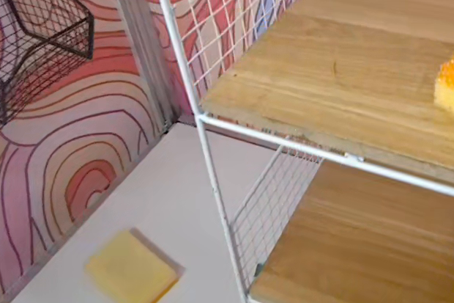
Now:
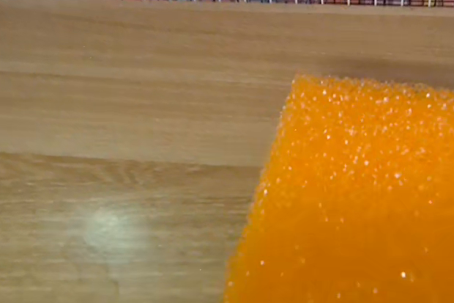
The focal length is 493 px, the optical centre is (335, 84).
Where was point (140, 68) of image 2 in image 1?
out of view
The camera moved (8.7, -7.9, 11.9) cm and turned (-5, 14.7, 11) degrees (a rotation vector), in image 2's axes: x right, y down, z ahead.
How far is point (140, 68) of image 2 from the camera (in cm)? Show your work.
In image 1: out of view, so can't triangulate
Depth by eye ≈ 21.4 cm
